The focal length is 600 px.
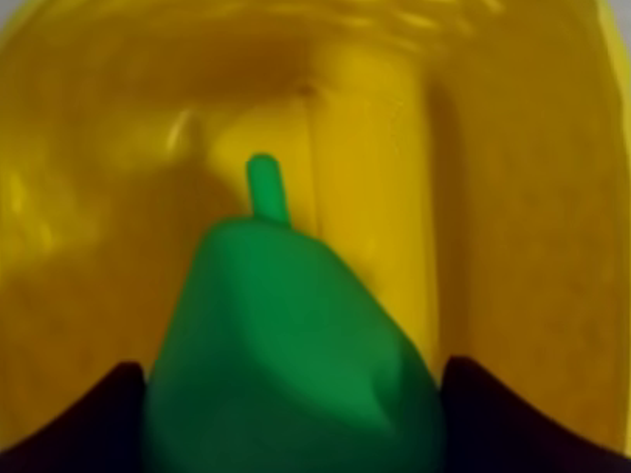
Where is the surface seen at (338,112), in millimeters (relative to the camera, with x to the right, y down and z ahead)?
(10, -54, 257)

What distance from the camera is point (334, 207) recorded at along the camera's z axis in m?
0.258

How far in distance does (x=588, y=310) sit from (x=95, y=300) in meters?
0.171

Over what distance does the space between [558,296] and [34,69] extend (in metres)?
0.181

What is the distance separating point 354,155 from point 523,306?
9.9cm

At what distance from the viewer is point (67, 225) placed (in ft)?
0.673

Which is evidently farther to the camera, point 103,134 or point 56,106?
point 103,134

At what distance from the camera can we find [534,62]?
0.172m

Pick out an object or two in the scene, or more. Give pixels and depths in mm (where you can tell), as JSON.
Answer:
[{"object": "pear", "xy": [286, 388]}, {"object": "basket", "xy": [68, 196], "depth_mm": 207}]

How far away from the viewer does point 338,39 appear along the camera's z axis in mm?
242

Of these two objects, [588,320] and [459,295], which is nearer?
[588,320]

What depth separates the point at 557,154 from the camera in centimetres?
17.1

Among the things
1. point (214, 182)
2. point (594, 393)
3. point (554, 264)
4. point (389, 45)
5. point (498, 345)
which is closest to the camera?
point (594, 393)

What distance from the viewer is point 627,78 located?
0.141 meters

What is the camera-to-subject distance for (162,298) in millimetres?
256

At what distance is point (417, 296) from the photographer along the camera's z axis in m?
0.257

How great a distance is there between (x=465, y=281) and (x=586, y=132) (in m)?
0.103

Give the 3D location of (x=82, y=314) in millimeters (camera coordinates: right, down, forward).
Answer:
(-85, 28, 207)
